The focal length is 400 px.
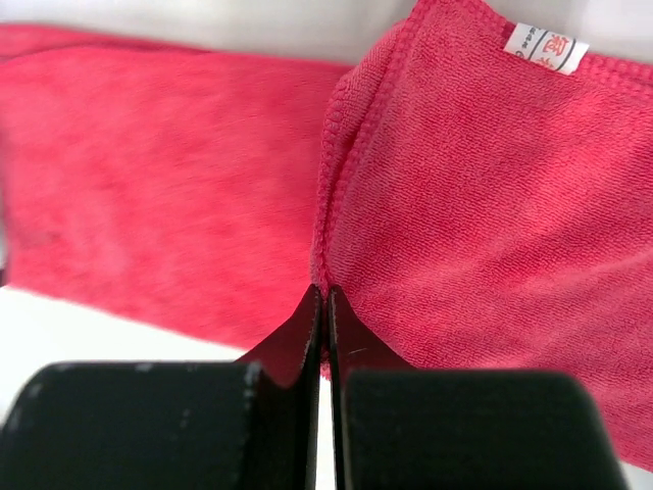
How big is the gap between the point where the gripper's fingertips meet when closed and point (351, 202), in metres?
0.044

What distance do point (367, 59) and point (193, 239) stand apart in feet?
0.413

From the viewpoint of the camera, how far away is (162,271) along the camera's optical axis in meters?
0.227

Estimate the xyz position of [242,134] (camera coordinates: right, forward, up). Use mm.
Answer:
(-41, 190, 52)

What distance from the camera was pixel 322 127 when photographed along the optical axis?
0.586 feet

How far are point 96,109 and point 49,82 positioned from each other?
0.029 meters

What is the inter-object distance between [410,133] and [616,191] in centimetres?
8.5

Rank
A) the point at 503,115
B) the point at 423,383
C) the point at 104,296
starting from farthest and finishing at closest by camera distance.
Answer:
1. the point at 104,296
2. the point at 503,115
3. the point at 423,383

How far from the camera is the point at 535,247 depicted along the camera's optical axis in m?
0.168

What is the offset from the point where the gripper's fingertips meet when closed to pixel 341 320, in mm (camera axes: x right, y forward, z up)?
(5, -41, -4)

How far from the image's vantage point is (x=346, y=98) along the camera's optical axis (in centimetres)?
16.1

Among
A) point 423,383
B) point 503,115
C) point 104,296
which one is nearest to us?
point 423,383

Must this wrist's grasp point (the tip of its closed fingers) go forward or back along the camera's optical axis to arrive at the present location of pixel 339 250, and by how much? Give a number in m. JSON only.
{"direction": "forward", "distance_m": 0.027}

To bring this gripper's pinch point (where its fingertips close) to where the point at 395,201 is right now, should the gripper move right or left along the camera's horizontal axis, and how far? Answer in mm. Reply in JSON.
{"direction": "right", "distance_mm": 30}

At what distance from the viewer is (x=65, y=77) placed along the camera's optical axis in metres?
0.204

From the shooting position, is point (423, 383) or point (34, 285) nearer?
point (423, 383)

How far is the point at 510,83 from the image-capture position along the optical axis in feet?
0.514

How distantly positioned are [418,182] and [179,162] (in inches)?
4.68

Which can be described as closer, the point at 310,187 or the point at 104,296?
the point at 310,187

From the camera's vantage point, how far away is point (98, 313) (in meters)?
0.255

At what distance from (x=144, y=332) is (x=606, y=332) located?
0.823ft

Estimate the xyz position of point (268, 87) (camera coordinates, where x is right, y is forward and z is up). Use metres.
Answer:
(-0.027, 0.181, 0.070)

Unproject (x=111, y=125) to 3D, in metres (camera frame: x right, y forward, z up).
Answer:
(-0.111, 0.206, 0.061)

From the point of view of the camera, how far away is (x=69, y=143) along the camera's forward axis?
8.48 inches

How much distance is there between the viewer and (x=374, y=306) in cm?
18.3

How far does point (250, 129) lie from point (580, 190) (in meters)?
0.145

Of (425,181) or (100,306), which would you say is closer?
(425,181)
